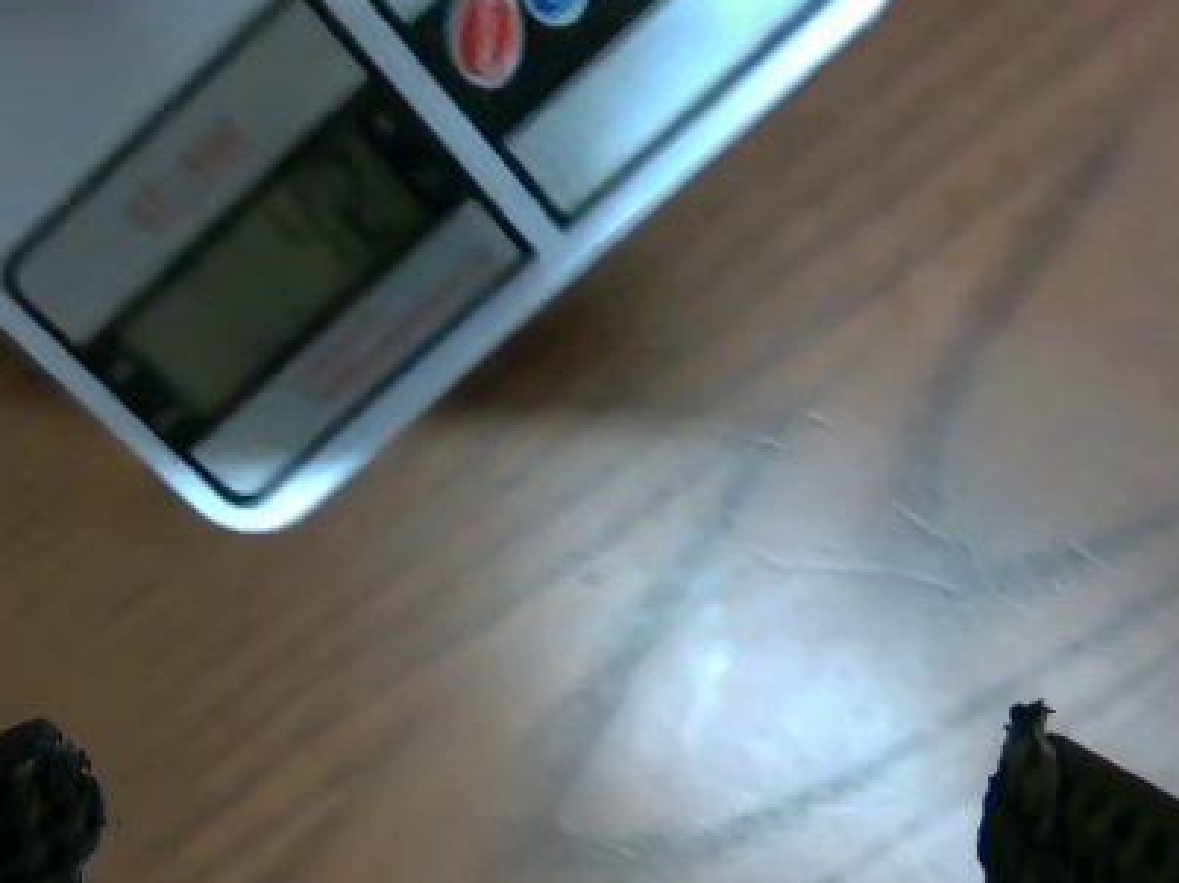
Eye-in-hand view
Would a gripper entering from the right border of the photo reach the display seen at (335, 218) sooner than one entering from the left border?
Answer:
no
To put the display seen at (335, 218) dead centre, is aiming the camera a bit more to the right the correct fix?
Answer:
no
